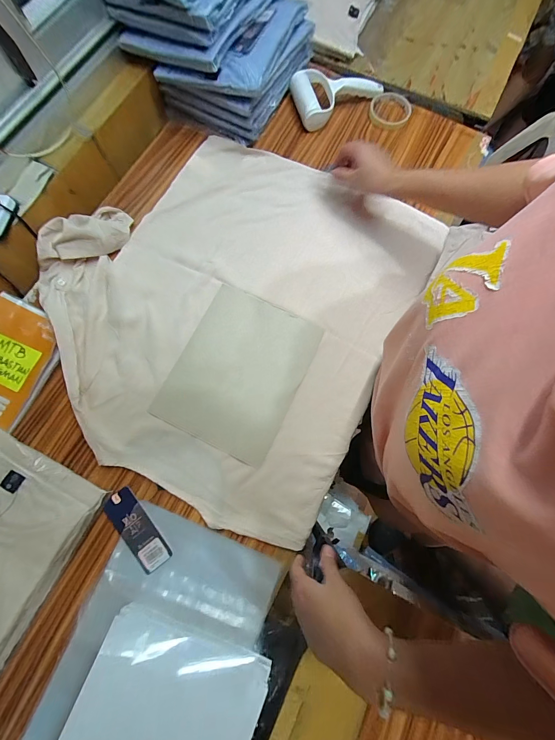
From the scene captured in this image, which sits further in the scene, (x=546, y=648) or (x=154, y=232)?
(x=154, y=232)

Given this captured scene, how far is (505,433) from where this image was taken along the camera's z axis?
0.566 feet

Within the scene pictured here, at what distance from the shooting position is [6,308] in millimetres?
486

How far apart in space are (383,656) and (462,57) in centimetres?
110.0

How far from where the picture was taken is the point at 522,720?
0.218m

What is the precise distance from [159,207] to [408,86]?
0.600 meters

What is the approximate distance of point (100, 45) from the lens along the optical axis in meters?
0.522

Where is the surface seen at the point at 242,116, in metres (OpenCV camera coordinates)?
(-0.065, -0.474, 0.546)

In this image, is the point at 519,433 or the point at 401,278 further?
the point at 401,278

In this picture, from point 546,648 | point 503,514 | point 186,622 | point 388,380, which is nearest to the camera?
point 503,514

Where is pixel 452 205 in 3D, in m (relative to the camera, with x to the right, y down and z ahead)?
(0.253, -0.236, 0.420)

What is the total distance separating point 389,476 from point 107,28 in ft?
2.822

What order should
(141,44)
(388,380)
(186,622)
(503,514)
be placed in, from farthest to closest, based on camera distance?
(141,44) → (186,622) → (388,380) → (503,514)

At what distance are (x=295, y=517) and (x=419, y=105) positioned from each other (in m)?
0.866

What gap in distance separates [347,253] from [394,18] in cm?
62.7

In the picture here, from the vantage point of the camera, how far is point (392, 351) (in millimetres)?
337

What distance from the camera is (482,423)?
184mm

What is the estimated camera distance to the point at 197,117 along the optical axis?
0.598 metres

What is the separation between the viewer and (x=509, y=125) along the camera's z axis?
1.058 meters

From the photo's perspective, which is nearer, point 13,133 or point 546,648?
point 546,648

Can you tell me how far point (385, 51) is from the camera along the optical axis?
658mm

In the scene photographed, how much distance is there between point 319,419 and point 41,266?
1.793ft

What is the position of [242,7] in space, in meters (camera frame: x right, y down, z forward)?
(-0.059, -0.616, 0.496)
